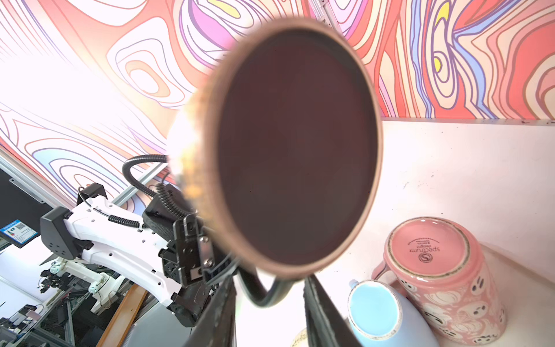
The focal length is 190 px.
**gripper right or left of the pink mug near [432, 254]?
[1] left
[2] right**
1

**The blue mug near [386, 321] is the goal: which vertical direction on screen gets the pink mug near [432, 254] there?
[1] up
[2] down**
2

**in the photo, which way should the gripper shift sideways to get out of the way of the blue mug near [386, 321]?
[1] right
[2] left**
2

